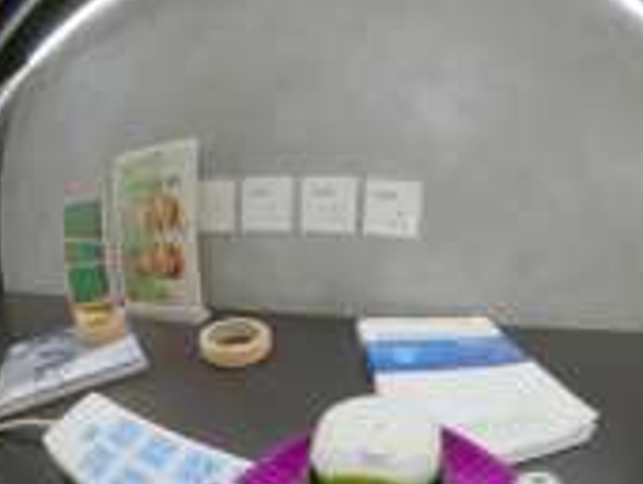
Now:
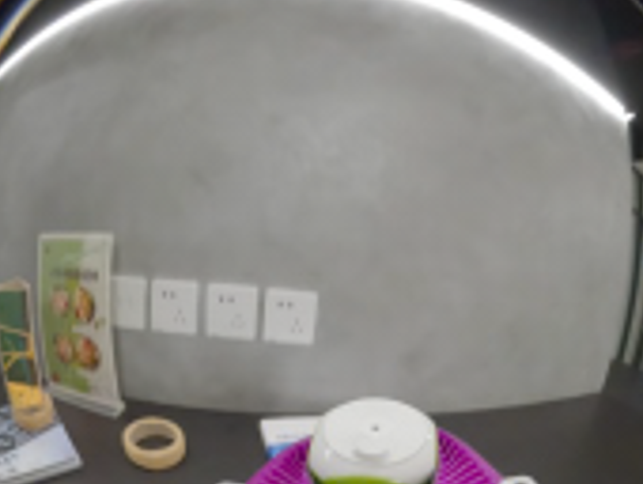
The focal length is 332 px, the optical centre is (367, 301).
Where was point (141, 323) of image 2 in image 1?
[231, 224]
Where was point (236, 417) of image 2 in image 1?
[331, 320]
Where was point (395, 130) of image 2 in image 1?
[482, 32]
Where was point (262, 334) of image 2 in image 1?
[362, 228]
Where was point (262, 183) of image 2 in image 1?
[355, 79]
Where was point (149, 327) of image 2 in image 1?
[239, 227]
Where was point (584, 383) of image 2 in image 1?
out of view
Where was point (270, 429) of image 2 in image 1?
[368, 328]
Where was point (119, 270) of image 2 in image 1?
[204, 176]
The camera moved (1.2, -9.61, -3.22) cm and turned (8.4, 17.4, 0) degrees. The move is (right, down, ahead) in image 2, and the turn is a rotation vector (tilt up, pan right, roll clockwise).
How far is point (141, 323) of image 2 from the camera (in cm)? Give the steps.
Same point in image 1: (231, 224)
Lens distortion: too large to triangulate
Depth by eye ≈ 47.4 cm
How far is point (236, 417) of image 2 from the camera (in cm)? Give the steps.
Same point in image 1: (331, 320)
Lens distortion: too large to triangulate
Depth by eye ≈ 52.9 cm
